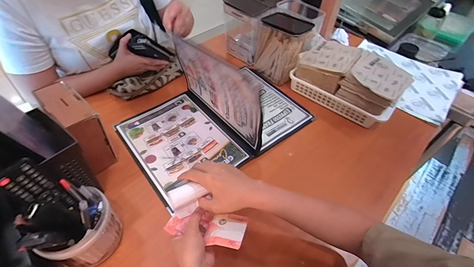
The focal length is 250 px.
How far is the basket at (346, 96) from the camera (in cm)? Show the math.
Edge pixels: (298, 54), (395, 104)
Physical size ≈ 31.9 cm
Size in pixels = sqrt((395 - 298)^2 + (104 - 54)^2) = 109 px
Distance from the camera = focal length * physical size / size in pixels = 250 * 31.9 / 109 = 73.2 cm
